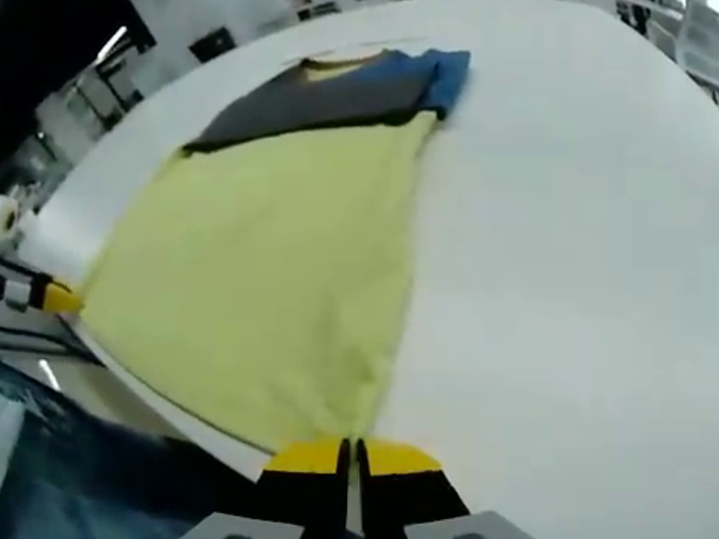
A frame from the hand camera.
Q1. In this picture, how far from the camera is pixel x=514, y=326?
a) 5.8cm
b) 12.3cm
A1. b

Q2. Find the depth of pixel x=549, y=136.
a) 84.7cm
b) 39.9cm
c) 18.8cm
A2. c

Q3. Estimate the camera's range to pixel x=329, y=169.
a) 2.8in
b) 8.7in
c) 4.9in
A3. b

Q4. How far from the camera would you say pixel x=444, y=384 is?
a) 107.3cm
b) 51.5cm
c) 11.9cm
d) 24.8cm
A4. c

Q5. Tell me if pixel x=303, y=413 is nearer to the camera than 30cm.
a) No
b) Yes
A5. b

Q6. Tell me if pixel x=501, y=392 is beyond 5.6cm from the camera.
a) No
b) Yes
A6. b

